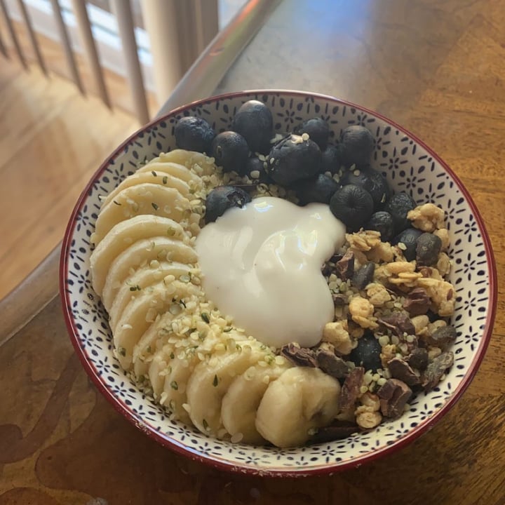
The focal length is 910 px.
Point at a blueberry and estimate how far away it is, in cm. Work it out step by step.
Position in the image: (293, 160)
Edges: (266, 172), (319, 149)
Size in the image = √((319 − 266)² + (172 − 149)²) = 58 px
True size ≈ 2.1 cm
Distance from the camera = focal length × true size ÷ size in the image = 910 × 2.1 ÷ 58 = 32.9 cm
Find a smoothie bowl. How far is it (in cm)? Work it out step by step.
Position in the image: (278, 283)
Edges: (64, 255), (492, 311)
Size in the image = √((492 − 64)² + (311 − 255)²) = 432 px
True size ≈ 15.0 cm
Distance from the camera = focal length × true size ÷ size in the image = 910 × 15.0 ÷ 432 = 31.6 cm
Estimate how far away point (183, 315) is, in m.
0.31
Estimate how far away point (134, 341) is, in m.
0.31
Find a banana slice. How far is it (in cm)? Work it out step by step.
Position in the image: (141, 206)
Edges: (97, 218), (184, 196)
Size in the image = √((184 − 97)² + (218 − 196)²) = 90 px
True size ≈ 3.2 cm
Distance from the camera = focal length × true size ÷ size in the image = 910 × 3.2 ÷ 90 = 32.4 cm
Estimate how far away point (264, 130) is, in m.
0.35
